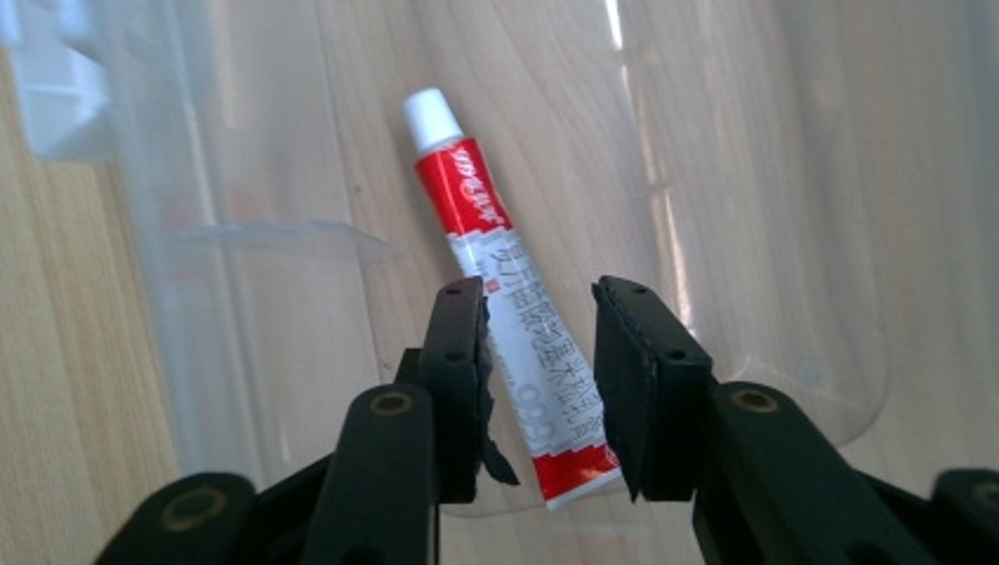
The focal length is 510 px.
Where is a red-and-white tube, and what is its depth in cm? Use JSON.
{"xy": [493, 269], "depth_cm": 14.8}
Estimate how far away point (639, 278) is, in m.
0.172
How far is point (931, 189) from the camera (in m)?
0.175
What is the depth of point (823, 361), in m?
0.176
